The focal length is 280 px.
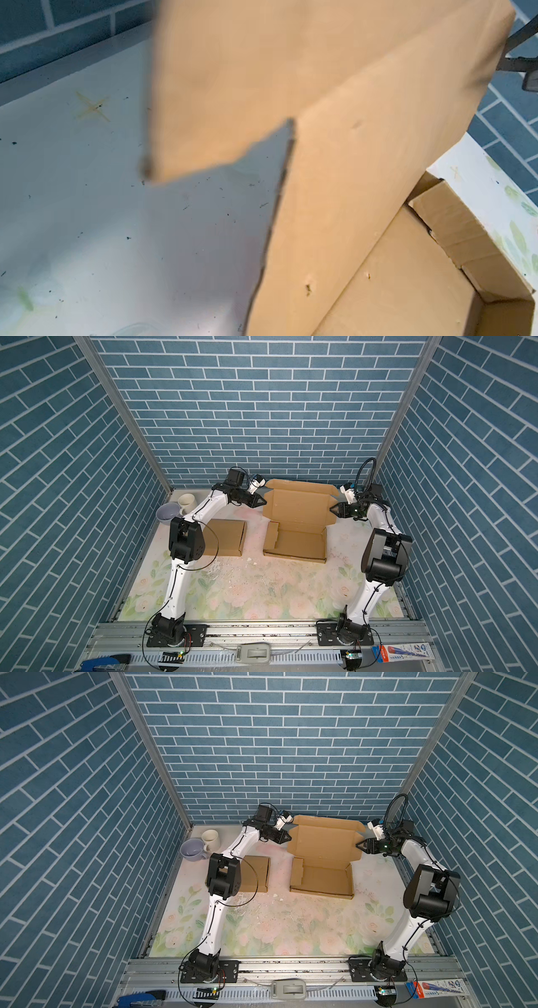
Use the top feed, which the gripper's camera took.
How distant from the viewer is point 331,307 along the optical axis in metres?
0.250

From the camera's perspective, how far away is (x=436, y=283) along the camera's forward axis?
31.7cm

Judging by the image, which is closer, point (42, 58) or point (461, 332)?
point (42, 58)

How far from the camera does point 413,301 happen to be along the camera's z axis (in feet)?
0.956

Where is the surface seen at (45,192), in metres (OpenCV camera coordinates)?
(-0.166, 0.018, 0.204)

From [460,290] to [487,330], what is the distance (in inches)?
1.79

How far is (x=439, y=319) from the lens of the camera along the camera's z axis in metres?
0.294

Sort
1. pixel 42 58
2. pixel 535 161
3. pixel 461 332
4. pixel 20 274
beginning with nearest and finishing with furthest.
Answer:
pixel 20 274 < pixel 42 58 < pixel 461 332 < pixel 535 161

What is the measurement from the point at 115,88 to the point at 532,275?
0.610 meters

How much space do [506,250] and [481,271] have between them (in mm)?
142

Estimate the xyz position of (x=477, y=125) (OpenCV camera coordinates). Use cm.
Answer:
(41.1, -7.4, 59.0)

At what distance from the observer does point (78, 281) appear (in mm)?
185

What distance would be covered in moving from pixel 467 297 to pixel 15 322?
1.439ft

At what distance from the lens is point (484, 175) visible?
496 millimetres

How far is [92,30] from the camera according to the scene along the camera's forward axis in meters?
0.298

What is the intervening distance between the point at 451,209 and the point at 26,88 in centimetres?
43.8

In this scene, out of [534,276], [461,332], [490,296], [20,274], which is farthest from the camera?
[534,276]

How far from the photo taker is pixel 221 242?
0.241 metres

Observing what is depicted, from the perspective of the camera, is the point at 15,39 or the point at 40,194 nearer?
the point at 40,194

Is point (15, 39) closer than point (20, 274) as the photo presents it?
No

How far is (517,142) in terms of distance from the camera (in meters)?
0.565

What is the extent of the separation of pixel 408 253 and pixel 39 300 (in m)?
0.346

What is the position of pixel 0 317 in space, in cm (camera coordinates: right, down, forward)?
(-16.7, 8.6, 15.9)
